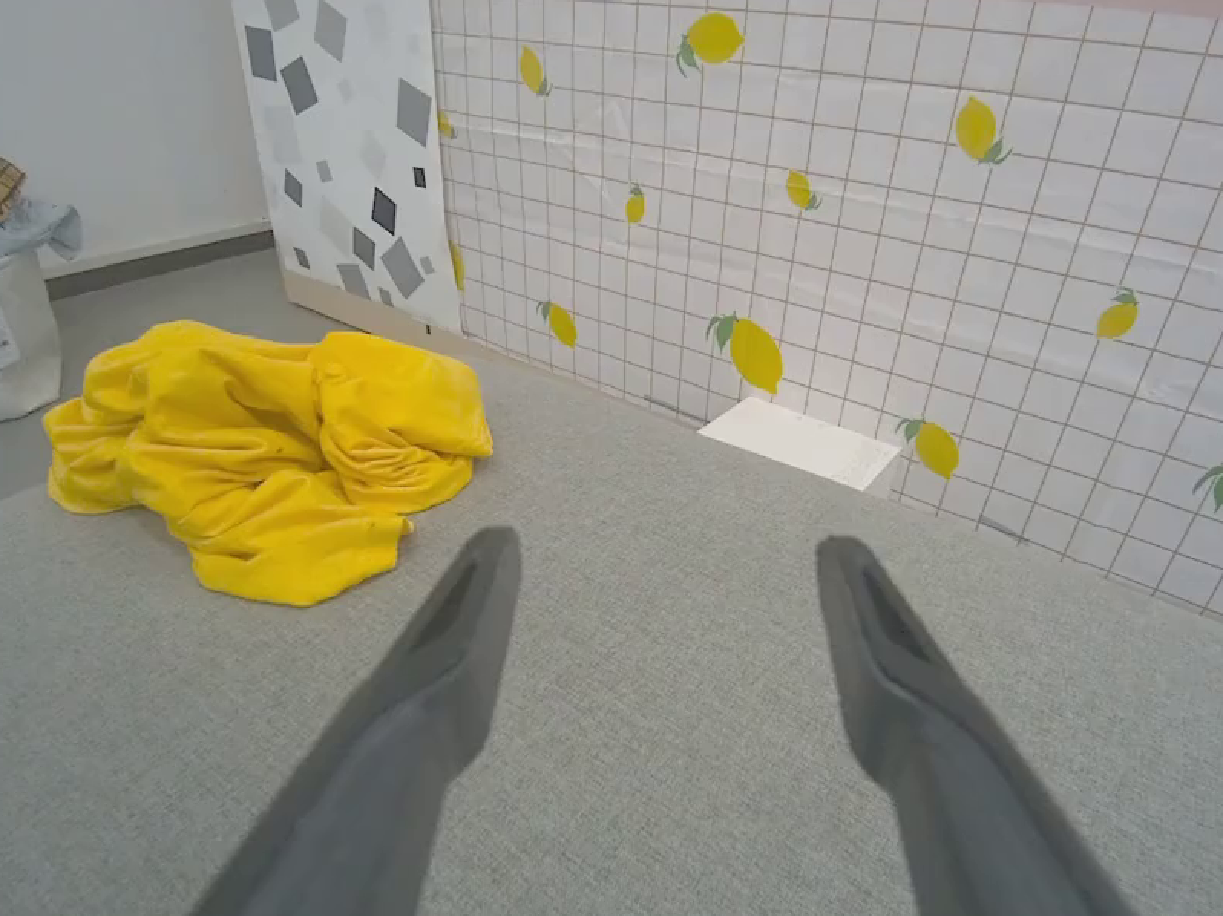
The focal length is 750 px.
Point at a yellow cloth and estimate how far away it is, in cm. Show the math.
Position in the image: (276, 441)
Edges: (53, 451), (469, 478)
Apparent size = √((469 − 53)² + (478 − 451)²) = 417 px
Physical size ≈ 21.5 cm
Distance = focal length × physical size / apparent size = 750 × 21.5 / 417 = 38.7 cm
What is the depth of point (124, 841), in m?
0.236
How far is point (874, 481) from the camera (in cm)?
86.7
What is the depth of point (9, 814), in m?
0.244
